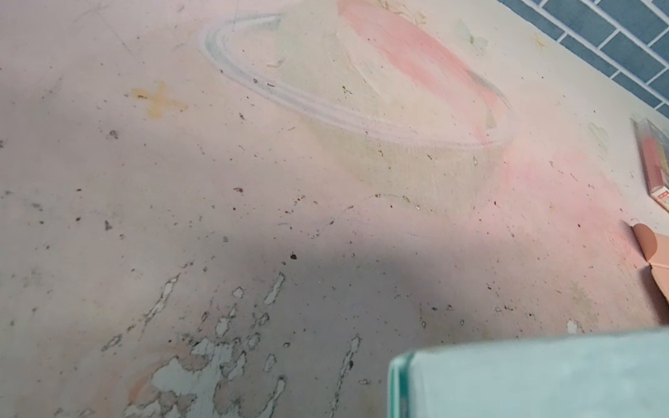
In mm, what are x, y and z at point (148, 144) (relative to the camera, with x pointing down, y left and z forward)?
(-27, 84, 215)

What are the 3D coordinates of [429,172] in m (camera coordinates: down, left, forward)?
(-0.023, -0.069, 0.289)

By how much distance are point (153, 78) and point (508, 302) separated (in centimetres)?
23.8

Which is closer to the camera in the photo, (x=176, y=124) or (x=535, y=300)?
(x=176, y=124)

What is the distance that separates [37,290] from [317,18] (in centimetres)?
24.0

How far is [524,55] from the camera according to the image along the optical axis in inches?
18.37

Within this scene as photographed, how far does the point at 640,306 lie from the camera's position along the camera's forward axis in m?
0.318

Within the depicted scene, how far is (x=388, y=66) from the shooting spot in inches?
13.05

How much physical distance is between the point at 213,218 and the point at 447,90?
0.234 metres

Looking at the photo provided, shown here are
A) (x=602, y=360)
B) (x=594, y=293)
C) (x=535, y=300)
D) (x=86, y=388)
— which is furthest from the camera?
(x=594, y=293)

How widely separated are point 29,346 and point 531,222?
11.95 inches

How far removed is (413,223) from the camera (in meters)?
0.257

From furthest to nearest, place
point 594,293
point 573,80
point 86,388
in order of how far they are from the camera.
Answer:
1. point 573,80
2. point 594,293
3. point 86,388

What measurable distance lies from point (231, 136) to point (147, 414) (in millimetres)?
130

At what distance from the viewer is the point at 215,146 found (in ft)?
0.749

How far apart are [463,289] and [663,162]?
16.04 inches

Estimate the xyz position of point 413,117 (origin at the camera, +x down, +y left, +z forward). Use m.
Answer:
(-0.064, -0.062, 0.313)

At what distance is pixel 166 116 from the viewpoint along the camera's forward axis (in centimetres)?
22.7

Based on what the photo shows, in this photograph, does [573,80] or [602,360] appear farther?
[573,80]

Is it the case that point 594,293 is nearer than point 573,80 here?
Yes

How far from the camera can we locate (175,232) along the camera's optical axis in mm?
197

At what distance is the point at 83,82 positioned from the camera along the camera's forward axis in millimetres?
218

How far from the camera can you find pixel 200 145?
0.739ft
